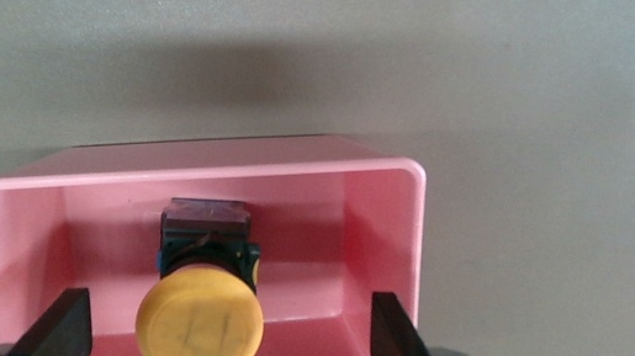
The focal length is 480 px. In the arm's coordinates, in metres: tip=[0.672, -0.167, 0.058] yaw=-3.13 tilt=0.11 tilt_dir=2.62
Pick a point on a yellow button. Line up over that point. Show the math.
Yellow button: at (200, 327)
Spot straight below the gripper: (235, 303)
Error right in the image: about -0.011 m
Error up in the image: about 0.005 m (as if seen from straight overhead; perspective puts the point's pixel below the landing spot)
Image right, in the arm's axes = (cos(yaw), sin(yaw)) = (cos(-3.13), sin(-3.13)) = (-1.000, -0.012)
Image up, in the arm's axes = (-sin(yaw), cos(yaw)) = (0.012, -1.000)
Move = error right * image right + error up * image up = -0.011 * (-1.000, -0.012) + 0.005 * (0.012, -1.000) = (0.011, -0.005) m
Target = tip + move = (0.672, -0.167) + (0.011, -0.005) = (0.683, -0.172) m
Length of the move = sqrt(0.011^2 + (-0.005)^2) = 0.012 m
Already lined up (within 0.02 m)? 0.012 < 0.02, so yes
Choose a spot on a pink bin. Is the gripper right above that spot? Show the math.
Pink bin: at (387, 227)
Spot straight below the gripper: (235, 303)
Error right in the image: about 0.058 m
Error up in the image: about 0.019 m
Image right, in the arm's axes = (cos(yaw), sin(yaw)) = (cos(-3.13), sin(-3.13)) = (-1.000, -0.012)
Image up, in the arm's axes = (-sin(yaw), cos(yaw)) = (0.012, -1.000)
Move = error right * image right + error up * image up = 0.058 * (-1.000, -0.012) + 0.019 * (0.012, -1.000) = (-0.058, -0.020) m
Target = tip + move = (0.672, -0.167) + (-0.058, -0.020) = (0.614, -0.187) m
Length of the move = sqrt((-0.058)^2 + (-0.020)^2) = 0.061 m
Lined up (within 0.02 m)? 0.061 >= 0.02, so no
